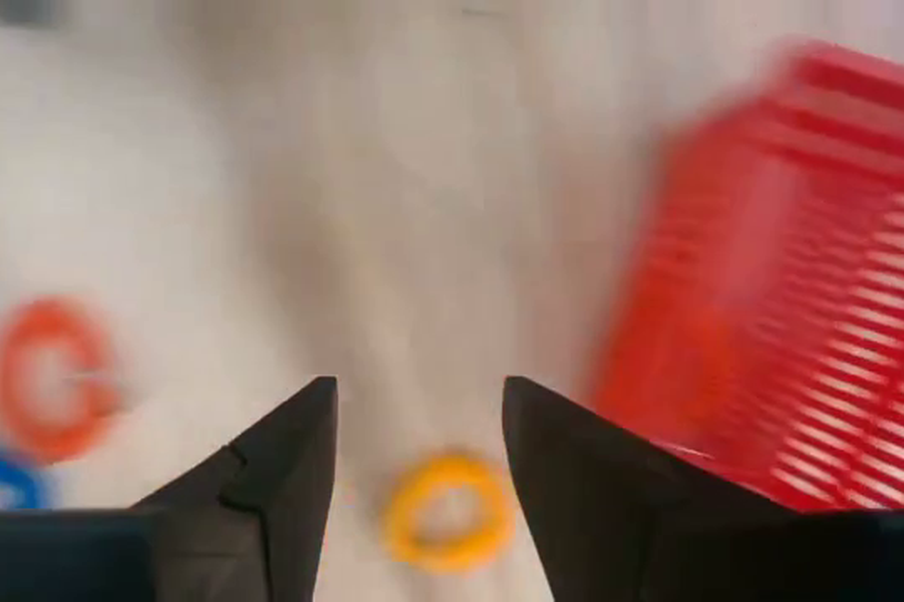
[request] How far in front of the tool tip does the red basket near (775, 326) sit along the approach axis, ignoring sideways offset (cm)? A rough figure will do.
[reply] 10 centimetres.
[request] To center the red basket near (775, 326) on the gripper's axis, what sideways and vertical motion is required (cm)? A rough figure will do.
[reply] 15 centimetres to the right and 3 centimetres down.
